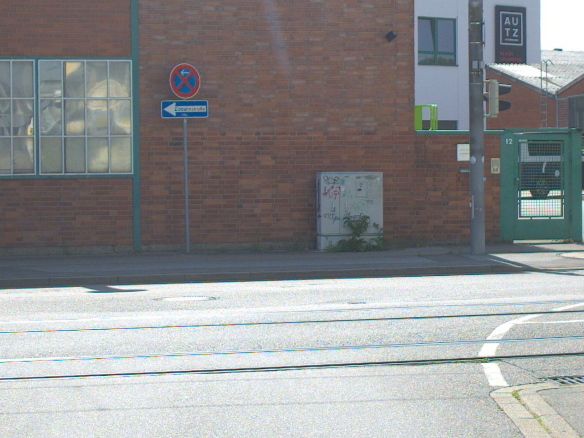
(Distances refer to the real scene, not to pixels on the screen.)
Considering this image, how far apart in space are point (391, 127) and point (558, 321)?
47.1 ft

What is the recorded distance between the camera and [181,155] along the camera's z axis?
27416 millimetres

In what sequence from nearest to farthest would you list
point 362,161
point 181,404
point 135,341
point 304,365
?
point 181,404 < point 304,365 < point 135,341 < point 362,161

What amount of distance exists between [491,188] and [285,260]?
13.9 ft

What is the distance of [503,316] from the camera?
572 inches

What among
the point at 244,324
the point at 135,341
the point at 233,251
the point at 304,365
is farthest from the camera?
the point at 233,251

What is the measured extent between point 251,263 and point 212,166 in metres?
3.88

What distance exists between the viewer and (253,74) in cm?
2760

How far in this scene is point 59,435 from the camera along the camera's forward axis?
832cm

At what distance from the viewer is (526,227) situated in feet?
94.3

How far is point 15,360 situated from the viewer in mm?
11727

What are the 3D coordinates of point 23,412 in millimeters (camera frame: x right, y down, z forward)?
(-1553, 1113, 9173)

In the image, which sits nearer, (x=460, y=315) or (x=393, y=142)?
(x=460, y=315)

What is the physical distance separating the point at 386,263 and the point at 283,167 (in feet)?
13.4

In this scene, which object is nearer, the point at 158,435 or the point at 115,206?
the point at 158,435

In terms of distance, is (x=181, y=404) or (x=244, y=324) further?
(x=244, y=324)

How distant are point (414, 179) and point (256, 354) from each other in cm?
1660

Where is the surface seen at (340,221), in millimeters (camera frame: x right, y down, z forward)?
(843, 54, 27558)

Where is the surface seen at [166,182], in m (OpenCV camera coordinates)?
(-2.18, -0.63, 27.37)

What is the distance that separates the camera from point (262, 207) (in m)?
27.7

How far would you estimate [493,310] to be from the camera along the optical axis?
15.2 m

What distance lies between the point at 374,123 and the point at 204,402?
18.9 metres

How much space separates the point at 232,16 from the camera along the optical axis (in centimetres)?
2746
